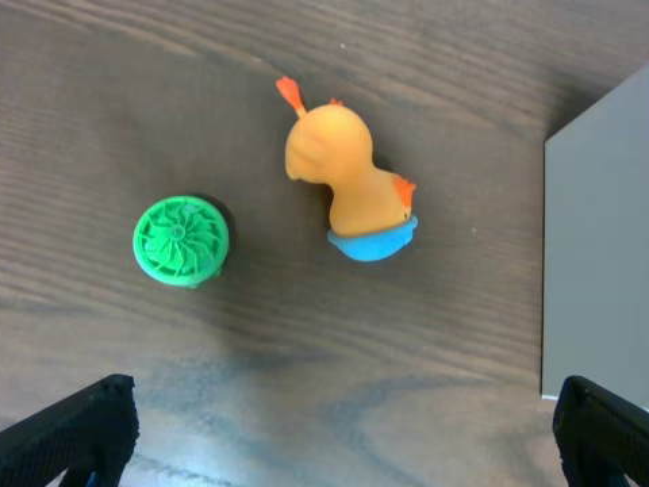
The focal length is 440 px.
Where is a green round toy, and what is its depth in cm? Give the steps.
Pixel: (181, 229)
Opposite edges: (139, 223), (225, 258)
Size in pixels = √((225 − 139)² + (258 − 223)²) = 93 px
Physical size ≈ 5.1 cm
Depth = focal length × physical size ÷ size in pixels = 440 × 5.1 ÷ 93 = 24.1 cm
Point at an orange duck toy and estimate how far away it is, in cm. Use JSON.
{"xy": [329, 146], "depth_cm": 25.0}
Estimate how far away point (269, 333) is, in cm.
26.6
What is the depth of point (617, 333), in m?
0.226
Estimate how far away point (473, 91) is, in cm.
33.4
